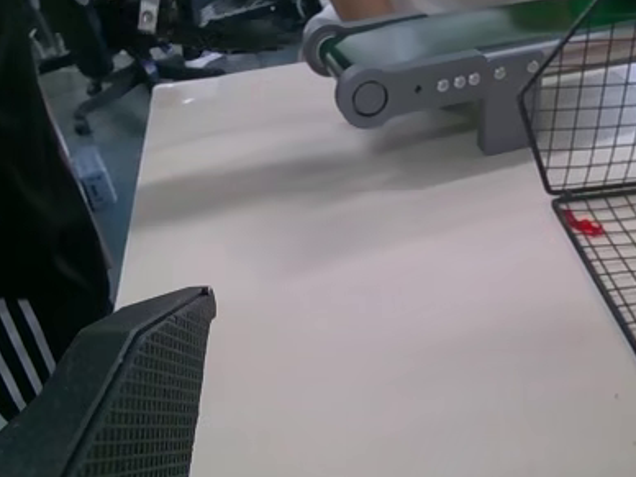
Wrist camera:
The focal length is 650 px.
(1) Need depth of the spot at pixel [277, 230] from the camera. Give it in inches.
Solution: I'd estimate 16.0 inches.
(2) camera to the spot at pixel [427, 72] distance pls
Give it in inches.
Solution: Estimated at 16.4 inches.
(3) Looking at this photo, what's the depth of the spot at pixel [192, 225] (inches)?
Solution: Roughly 16.8 inches.
